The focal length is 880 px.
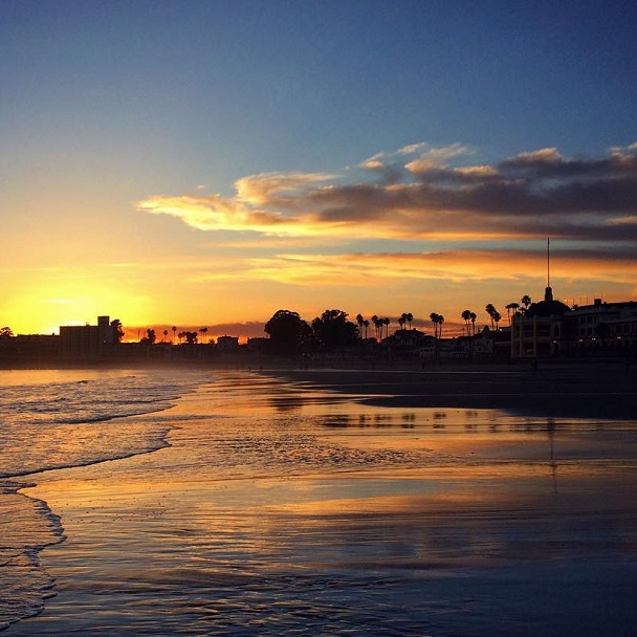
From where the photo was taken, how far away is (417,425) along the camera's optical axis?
2817 cm

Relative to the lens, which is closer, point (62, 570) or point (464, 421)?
point (62, 570)

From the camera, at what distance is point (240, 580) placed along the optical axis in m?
8.09

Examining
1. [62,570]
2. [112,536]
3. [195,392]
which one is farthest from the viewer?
[195,392]

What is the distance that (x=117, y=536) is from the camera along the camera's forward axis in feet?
33.6

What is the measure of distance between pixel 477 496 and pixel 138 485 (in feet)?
18.6

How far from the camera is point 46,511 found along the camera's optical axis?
12170 millimetres

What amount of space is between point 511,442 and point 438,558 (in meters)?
13.7

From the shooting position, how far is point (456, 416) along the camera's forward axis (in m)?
32.6

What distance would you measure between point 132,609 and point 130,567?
1.58 metres

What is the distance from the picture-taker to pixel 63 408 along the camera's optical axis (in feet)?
144

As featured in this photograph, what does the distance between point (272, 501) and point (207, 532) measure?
2532 mm

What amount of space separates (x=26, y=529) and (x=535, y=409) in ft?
94.1

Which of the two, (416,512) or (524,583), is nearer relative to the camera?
(524,583)

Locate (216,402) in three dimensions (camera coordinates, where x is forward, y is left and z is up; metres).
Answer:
(45.97, 5.38, -4.45)

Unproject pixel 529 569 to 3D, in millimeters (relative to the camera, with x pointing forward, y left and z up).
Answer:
(8436, -2025, -2411)

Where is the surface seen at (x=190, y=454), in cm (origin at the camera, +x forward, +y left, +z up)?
(1990, 294, -311)

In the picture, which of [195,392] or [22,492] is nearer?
[22,492]

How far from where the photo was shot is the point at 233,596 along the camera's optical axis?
24.7 ft

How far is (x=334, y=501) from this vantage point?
508 inches

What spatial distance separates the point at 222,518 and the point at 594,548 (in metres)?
4.68

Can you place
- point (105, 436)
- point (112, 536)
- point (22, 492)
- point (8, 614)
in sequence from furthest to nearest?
1. point (105, 436)
2. point (22, 492)
3. point (112, 536)
4. point (8, 614)

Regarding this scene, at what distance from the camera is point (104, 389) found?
73638 millimetres
